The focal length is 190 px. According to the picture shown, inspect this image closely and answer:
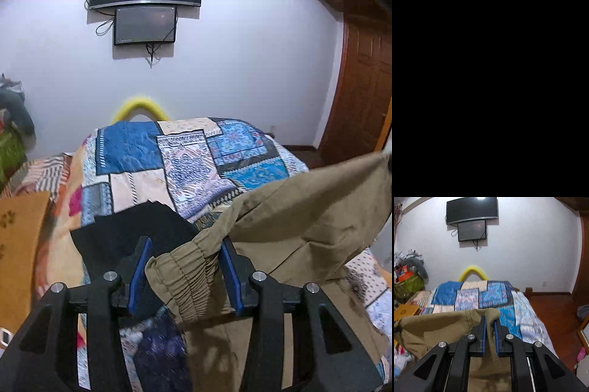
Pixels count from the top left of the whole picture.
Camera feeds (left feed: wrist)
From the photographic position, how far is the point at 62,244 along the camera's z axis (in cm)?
32.6

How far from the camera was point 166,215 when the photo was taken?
0.431 metres

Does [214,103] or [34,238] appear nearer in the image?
[34,238]

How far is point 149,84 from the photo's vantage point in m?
1.085

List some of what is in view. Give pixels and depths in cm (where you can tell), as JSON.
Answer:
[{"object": "gathered elastic waistband", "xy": [187, 280], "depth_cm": 10.6}, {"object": "orange-brown board", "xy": [3, 247]}, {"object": "folded black garment", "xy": [136, 232]}, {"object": "khaki pants", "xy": [299, 220]}, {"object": "patchwork quilt", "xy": [184, 157], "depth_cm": 57.5}]

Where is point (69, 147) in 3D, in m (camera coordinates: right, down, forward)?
(-0.973, -0.376, 1.156)

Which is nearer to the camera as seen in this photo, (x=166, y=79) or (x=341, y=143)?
(x=166, y=79)

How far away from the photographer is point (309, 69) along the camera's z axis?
128.7 cm

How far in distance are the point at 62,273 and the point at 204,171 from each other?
47.8cm

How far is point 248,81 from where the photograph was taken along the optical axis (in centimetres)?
127.2

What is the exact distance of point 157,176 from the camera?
1.715 ft

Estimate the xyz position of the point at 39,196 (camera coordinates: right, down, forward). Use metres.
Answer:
(-0.512, 0.002, 0.446)

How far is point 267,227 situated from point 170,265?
80mm

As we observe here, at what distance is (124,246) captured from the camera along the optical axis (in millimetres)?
355

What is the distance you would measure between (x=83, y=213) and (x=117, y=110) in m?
1.025

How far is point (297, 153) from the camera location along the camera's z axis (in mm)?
1912

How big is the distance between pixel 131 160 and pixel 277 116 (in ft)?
5.307

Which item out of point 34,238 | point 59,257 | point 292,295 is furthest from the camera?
point 34,238
